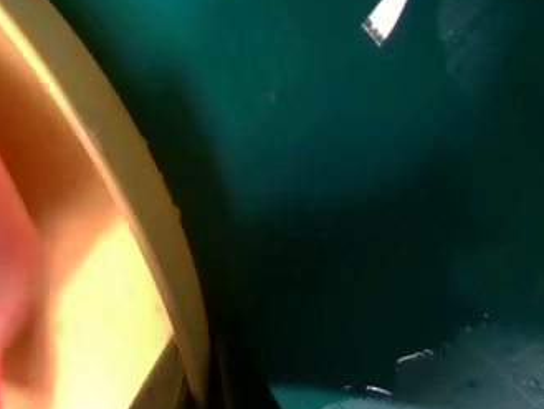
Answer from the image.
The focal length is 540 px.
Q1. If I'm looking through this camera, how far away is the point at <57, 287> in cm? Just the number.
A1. 10.7

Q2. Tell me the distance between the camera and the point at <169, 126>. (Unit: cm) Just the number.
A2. 8.5

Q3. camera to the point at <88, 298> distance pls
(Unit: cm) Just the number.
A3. 10.5

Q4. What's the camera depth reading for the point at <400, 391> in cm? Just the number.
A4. 9.3

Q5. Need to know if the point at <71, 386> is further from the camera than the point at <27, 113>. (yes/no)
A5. yes

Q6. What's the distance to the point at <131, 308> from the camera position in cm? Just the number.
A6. 10.3

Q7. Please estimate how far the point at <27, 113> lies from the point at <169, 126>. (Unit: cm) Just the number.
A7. 2.8

